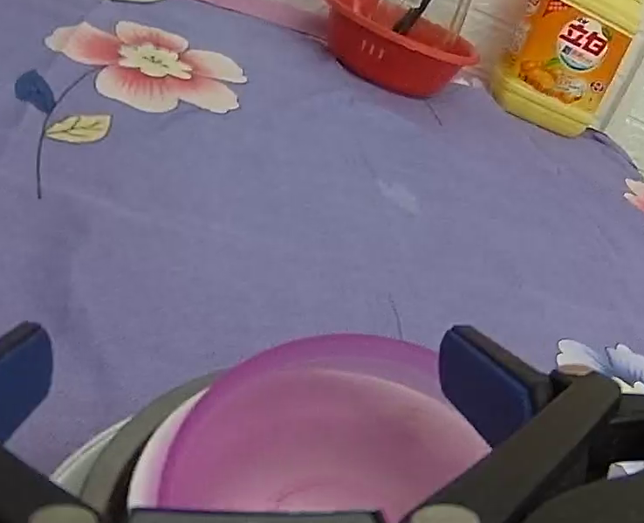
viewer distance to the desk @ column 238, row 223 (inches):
14
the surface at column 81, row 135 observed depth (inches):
14
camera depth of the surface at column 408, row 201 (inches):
18
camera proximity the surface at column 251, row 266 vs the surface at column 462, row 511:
surface at column 462, row 511
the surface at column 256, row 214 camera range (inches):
15
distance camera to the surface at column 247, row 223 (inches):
14
